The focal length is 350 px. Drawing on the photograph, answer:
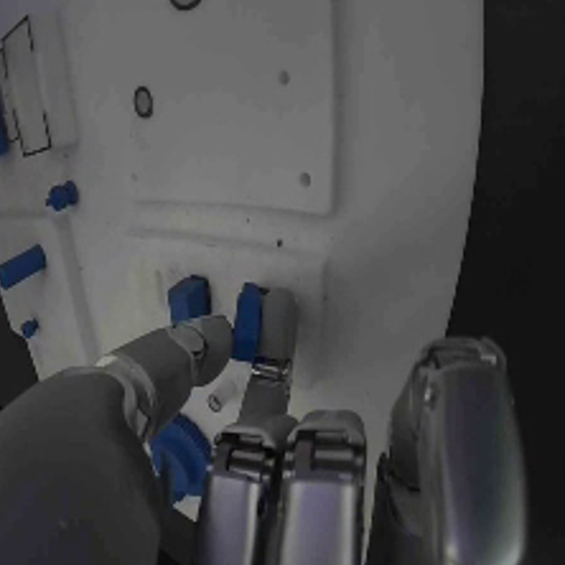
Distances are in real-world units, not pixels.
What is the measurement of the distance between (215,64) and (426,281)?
0.342 feet

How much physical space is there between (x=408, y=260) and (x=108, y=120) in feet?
0.524

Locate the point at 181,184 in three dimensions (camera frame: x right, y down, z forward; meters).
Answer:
(-0.045, -0.037, 0.155)

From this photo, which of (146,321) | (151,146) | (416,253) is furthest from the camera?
(146,321)

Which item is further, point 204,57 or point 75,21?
point 75,21

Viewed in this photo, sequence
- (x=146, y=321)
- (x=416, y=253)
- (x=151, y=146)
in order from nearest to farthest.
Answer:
1. (x=416, y=253)
2. (x=151, y=146)
3. (x=146, y=321)

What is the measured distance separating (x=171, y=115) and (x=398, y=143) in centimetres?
9.4

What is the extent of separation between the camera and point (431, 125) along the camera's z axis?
11.6 cm

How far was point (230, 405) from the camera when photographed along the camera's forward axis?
19.4 centimetres

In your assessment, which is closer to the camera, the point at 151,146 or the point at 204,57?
the point at 204,57

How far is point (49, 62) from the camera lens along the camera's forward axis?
0.160 meters

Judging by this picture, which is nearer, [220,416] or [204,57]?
[204,57]

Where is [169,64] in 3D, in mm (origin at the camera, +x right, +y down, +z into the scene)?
(-44, -78, 139)

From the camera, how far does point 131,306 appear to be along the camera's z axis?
0.205 m

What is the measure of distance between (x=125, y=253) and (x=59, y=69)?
10.0 cm

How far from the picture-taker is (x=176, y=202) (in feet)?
0.557

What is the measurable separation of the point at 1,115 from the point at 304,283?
24.5 cm

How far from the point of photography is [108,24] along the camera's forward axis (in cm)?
14.3

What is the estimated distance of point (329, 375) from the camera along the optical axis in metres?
0.162

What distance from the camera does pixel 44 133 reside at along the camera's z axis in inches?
6.57

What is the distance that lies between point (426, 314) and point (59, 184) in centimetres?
22.7

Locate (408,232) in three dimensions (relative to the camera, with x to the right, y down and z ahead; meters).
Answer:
(0.047, -0.016, 0.130)

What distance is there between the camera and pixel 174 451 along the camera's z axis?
8.13 inches
